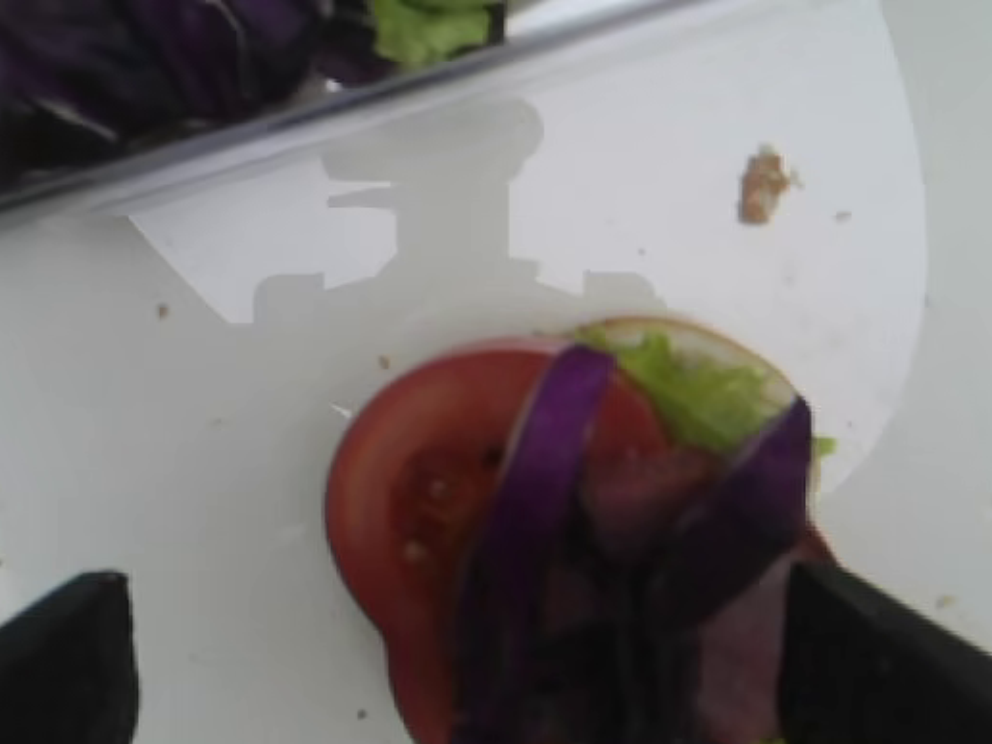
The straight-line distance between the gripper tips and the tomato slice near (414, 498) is 42 millimeters.
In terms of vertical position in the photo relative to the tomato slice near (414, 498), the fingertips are further down.
